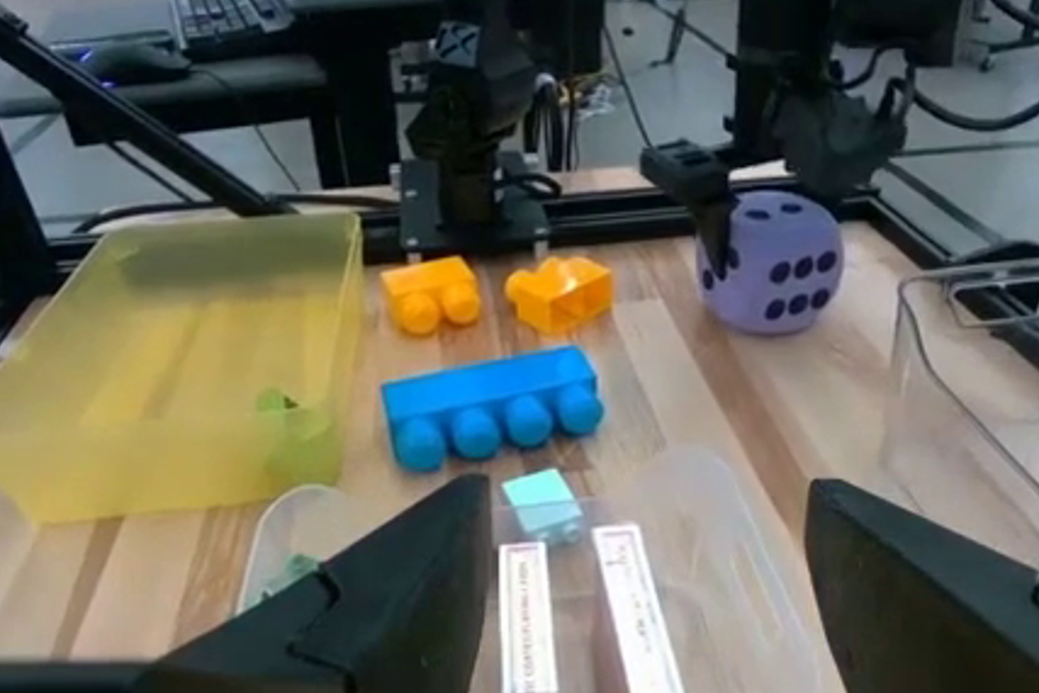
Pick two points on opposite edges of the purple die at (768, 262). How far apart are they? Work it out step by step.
Physical size ≈ 9.9 cm
Opposite edges: (768, 190), (768, 331)
Apparent size = 331 - 190 = 141 px
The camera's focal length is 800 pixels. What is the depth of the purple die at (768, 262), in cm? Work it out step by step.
Distance from the camera = focal length · physical size / apparent size = 800 · 9.9 / 141 = 56.2 cm
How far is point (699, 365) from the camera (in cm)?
54.7
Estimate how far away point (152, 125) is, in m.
0.584
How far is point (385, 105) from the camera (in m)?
1.022
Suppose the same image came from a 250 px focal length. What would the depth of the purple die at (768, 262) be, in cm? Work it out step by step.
Distance from the camera = focal length · physical size / apparent size = 250 · 9.9 / 141 = 17.6 cm
